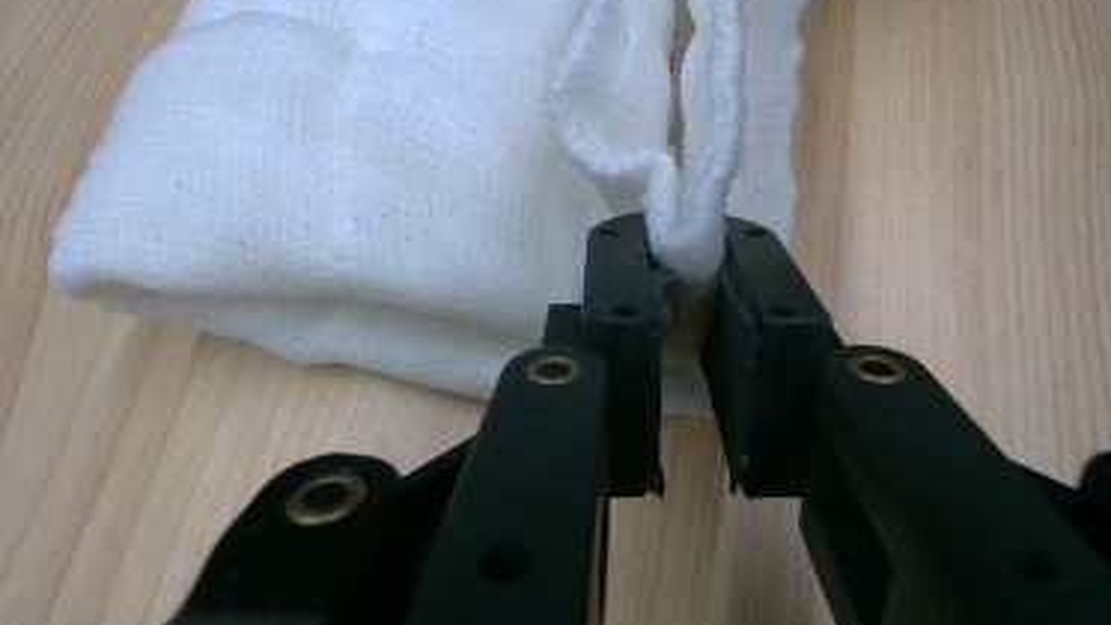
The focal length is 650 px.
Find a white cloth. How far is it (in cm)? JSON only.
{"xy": [341, 206], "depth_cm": 10.6}
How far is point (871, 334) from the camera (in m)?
0.123
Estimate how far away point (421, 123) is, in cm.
11.0
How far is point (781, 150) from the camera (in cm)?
13.4
